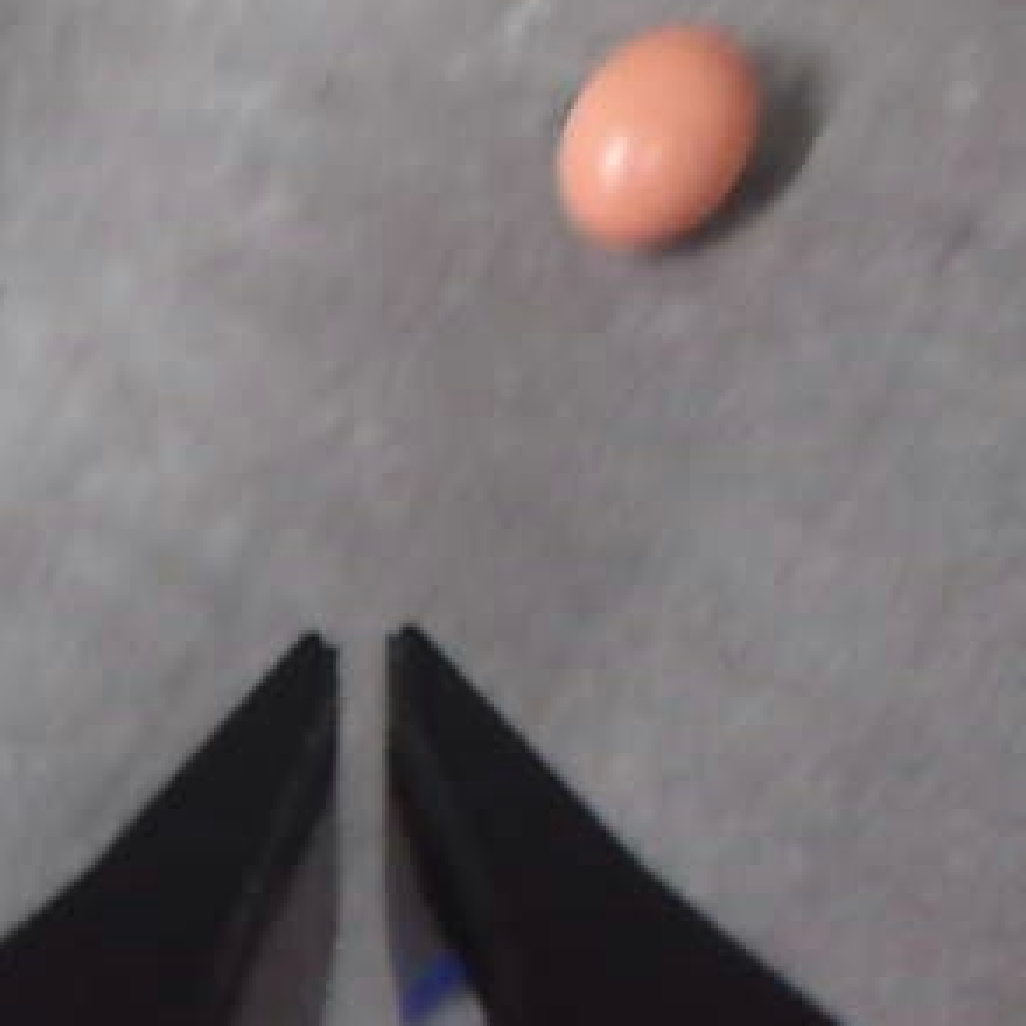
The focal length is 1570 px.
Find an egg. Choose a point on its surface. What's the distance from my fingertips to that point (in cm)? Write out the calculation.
Where the fingertips would meet: pixel (366, 678), depth ≈ 12.3 cm
Egg: pixel (660, 141), depth ≈ 36.4 cm
Ahead = object depth - fingertip depth = 36.4 - 12.3 = 24.1 cm
Right of the fingertips ≈ 7.0 cm
Down from the fingertips ≈ -6.6 cm
Distance = √(ahead² + right² + down²) = √(24.1² + 7.0² + (-6.6)²) = 25.9 cm
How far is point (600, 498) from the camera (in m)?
0.364
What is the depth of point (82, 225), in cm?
48.7
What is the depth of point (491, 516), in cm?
37.4
